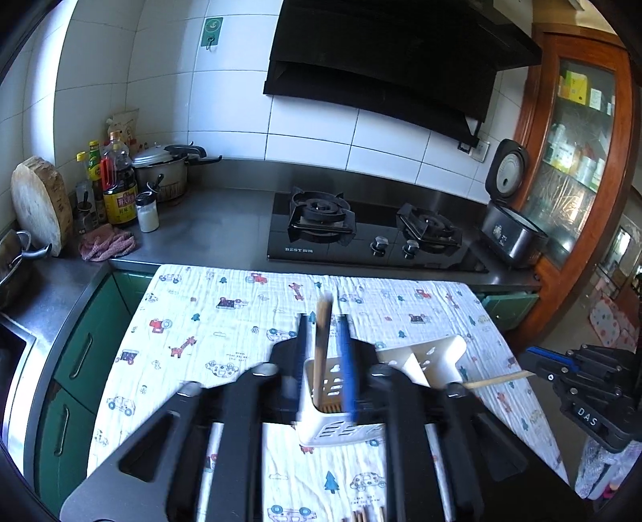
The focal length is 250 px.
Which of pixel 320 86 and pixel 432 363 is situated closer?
pixel 432 363

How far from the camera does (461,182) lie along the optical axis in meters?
1.036

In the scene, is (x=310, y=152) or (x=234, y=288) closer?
(x=234, y=288)

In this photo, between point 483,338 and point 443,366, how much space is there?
277 millimetres

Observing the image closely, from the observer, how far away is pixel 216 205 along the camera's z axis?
77.3cm

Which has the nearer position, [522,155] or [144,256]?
[144,256]

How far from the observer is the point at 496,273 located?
2.483 feet

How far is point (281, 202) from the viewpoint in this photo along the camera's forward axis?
34.04 inches

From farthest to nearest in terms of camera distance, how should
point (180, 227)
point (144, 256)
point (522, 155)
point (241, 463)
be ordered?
point (522, 155)
point (180, 227)
point (144, 256)
point (241, 463)

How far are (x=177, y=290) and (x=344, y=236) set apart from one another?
49.4 cm

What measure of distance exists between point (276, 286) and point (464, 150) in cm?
103.2

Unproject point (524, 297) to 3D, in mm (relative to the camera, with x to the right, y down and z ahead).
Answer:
(797, 151, 735)

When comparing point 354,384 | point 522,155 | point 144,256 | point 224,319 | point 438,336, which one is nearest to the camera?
point 354,384

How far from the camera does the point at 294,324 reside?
42.0 centimetres

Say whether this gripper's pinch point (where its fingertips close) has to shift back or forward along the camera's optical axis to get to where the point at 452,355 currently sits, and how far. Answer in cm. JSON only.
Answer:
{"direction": "forward", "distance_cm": 13.4}

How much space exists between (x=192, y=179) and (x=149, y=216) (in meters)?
0.358

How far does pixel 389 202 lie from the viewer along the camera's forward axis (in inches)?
40.72

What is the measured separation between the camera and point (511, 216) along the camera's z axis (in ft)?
2.531

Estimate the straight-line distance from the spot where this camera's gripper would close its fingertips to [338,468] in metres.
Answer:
0.249

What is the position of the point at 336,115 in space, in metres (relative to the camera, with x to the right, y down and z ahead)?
(0.048, -0.544, 0.825)

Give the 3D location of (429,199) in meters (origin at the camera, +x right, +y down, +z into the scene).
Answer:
(0.486, -0.276, 1.050)

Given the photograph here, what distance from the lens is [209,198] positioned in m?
0.803

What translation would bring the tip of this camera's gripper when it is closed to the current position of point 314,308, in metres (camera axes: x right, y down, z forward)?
(-0.017, 0.057, 0.333)

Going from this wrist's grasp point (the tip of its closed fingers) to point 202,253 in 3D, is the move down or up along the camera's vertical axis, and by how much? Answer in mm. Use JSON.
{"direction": "up", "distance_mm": 51}

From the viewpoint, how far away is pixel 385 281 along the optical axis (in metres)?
0.571

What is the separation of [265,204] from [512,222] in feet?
3.130

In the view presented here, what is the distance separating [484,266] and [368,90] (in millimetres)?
763
